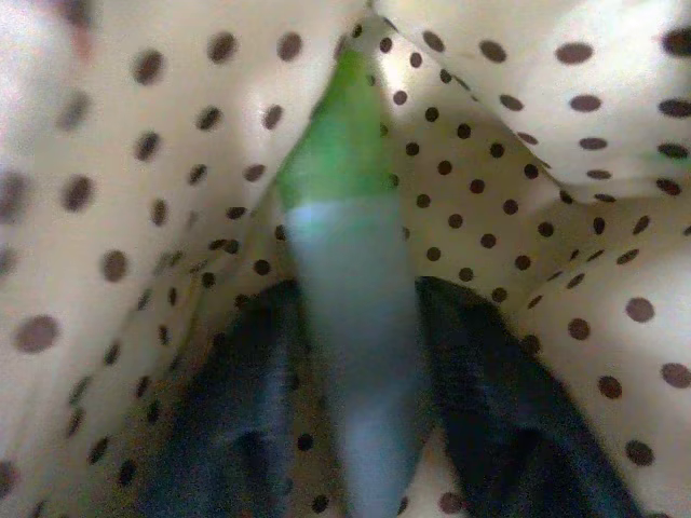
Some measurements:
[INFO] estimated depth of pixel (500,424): 2.5 inches
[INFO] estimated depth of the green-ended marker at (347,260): 3.4 inches
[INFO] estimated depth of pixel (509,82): 2.9 inches
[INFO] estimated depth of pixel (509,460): 2.5 inches
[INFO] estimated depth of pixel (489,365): 2.8 inches
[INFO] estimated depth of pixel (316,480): 3.5 inches
